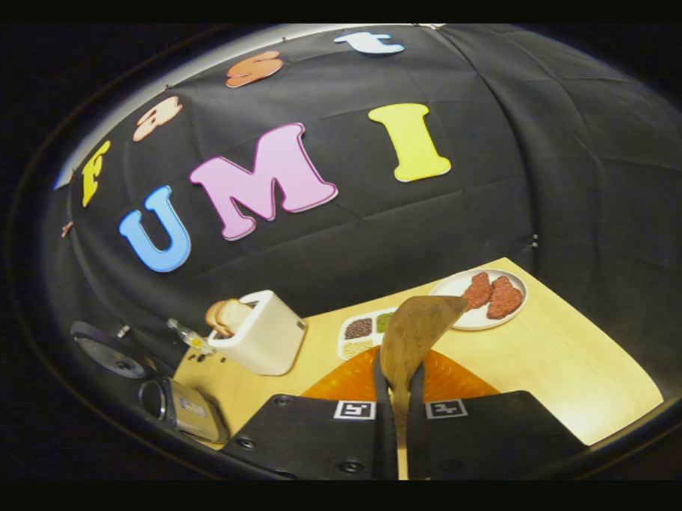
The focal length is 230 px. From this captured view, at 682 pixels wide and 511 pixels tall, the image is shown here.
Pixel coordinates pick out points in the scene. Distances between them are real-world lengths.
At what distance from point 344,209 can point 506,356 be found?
488 millimetres

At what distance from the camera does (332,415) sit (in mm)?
60

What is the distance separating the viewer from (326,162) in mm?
496

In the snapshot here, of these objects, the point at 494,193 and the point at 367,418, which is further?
the point at 494,193

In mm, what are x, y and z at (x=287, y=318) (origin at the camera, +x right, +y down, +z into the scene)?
(-124, 151, 469)

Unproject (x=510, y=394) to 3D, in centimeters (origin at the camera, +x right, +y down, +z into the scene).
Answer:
(6.0, 6.1, 5.0)

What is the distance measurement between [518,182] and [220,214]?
87.2 centimetres

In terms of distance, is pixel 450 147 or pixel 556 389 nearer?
pixel 556 389

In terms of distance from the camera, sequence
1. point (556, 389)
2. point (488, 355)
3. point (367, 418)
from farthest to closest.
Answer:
point (488, 355), point (556, 389), point (367, 418)

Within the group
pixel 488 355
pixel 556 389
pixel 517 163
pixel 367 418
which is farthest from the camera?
pixel 517 163

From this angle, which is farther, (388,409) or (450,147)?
(450,147)

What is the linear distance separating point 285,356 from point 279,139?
1.815 feet

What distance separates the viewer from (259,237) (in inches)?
22.85

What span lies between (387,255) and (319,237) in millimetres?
188

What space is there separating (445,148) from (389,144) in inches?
5.75

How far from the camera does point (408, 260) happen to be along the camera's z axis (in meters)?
0.607

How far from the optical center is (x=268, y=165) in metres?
0.494

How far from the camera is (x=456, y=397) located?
0.065m

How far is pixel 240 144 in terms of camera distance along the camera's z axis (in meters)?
0.460

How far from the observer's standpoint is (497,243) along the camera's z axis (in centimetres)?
58.2

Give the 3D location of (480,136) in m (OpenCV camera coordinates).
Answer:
(0.343, -0.385, 0.434)

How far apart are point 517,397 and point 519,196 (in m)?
0.712

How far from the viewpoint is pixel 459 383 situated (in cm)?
7.6
